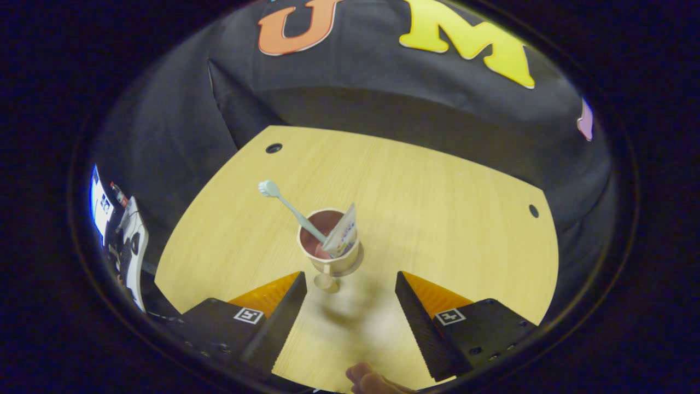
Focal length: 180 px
Q1. Kindly provide the distance between the surface at 387,145 and the surface at 338,288. In millimetres, please. Reply in plain English.
A1. Straight-line distance, the surface at 387,145 to the surface at 338,288: 456 millimeters.

Q2. How long would a straight line from the black cloth wall at 383,104 to the desk at 448,219 be, in millimetres? Answer in a sentence.
A2. The 3D distance between the black cloth wall at 383,104 and the desk at 448,219 comes to 366 millimeters.

Q3. Estimate the distance between the camera and the black cloth wall at 383,104. In millimetres, please. Answer in a sentence.
A3. The scene depth at the black cloth wall at 383,104 is 396 millimeters.

Q4. What's the depth of the desk at 448,219 in this frame, in millimetres? Answer in a sentence.
A4. The desk at 448,219 appears at a camera distance of 345 millimeters.

Q5. Which of the surface at 462,223 or the surface at 338,148 is the shorter distance from the camera? Answer in a sentence.
A5. For the surface at 462,223 versus the surface at 338,148, closer to the camera is the surface at 462,223.

Q6. Which is closer: the surface at 338,288, the surface at 495,201? Answer in a sentence.
A6. For the surface at 338,288 versus the surface at 495,201, closer to the camera is the surface at 338,288.

Q7. What's the depth to the surface at 488,165, in millimetres? Answer in a sentence.
A7. The camera sees the surface at 488,165 at a depth of 433 millimeters.

Q8. How far are the surface at 495,201 and the surface at 372,184 from each other, in millimetres? Answer in a sentence.
A8. The Euclidean distance from the surface at 495,201 to the surface at 372,184 measures 362 millimeters.

